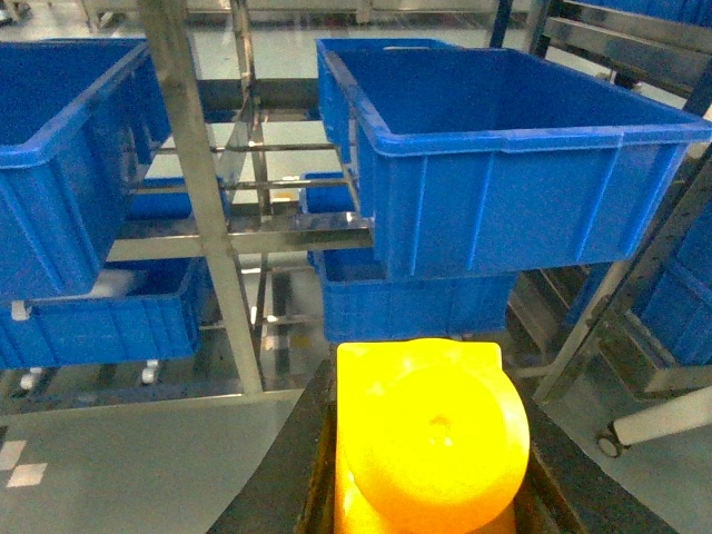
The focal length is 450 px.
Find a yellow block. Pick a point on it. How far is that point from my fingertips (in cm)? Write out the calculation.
Where the fingertips would meet: at (402, 378), depth ≈ 10.0 cm
Yellow block: at (428, 439), depth ≈ 6.4 cm
Forward = object depth − fingertip depth = 6.4 − 10.0 = -3.6 cm
Right of the fingertips ≈ 0.1 cm
Down from the fingertips ≈ 0.1 cm
Total distance = √(forward² + right² + down²) = √((-3.6)² + 0.1² + 0.1²) = 3.6 cm
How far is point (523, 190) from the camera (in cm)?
46.0
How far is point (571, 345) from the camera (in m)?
0.933
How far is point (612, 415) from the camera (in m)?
1.208
